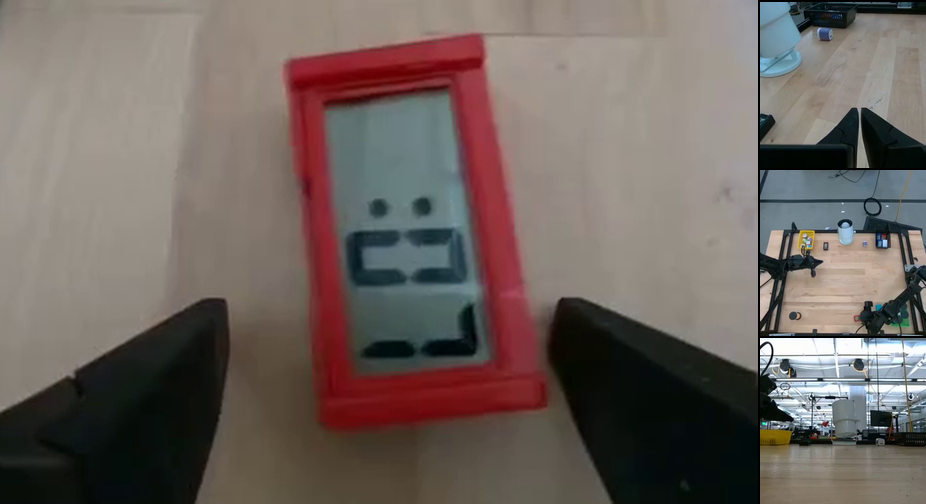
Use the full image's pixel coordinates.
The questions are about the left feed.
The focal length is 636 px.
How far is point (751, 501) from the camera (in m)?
0.064
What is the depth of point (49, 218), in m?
0.127
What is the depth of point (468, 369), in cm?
10.0
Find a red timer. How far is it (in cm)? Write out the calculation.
Location: (410, 228)
Edge pixels: (390, 47), (434, 419)
Size in pixels = sqrt((434 - 390)^2 + (419 - 47)^2) = 375 px
Real size: about 6.2 cm
Depth = focal length * real size / size in pixels = 636 * 6.2 / 375 = 10.5 cm
